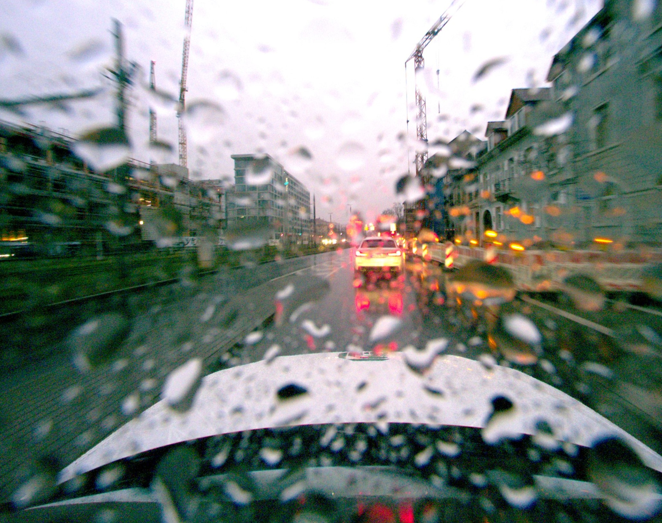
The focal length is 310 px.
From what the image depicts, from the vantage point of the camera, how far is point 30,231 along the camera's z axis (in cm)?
4720

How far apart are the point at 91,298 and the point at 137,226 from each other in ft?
206

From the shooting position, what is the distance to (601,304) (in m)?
1.75

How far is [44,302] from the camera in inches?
308

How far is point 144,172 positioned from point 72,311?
2627 inches

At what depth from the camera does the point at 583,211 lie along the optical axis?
14779mm

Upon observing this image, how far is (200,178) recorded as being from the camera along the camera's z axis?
1719 cm

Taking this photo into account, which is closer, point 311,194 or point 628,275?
point 628,275

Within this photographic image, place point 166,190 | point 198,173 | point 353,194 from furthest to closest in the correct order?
point 166,190 → point 353,194 → point 198,173

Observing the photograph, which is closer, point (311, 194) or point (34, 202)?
point (311, 194)

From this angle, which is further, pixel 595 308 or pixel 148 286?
pixel 148 286

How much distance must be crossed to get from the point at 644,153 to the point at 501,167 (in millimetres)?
13769

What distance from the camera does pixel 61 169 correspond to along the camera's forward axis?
157ft

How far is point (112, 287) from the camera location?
394 inches

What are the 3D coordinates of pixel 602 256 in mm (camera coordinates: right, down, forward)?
(6428, -110, 6775)

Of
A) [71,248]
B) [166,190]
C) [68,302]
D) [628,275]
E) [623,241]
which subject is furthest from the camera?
[166,190]

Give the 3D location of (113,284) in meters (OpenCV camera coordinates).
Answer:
(-6.61, 0.65, 10.28)

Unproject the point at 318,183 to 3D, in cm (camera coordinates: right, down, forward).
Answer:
(-122, -838, 3307)

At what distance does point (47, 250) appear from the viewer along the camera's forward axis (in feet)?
136

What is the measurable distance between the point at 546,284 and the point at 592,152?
38.4 feet

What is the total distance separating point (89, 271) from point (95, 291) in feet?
35.3

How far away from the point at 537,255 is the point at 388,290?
4547 mm

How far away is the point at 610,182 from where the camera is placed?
13.1m
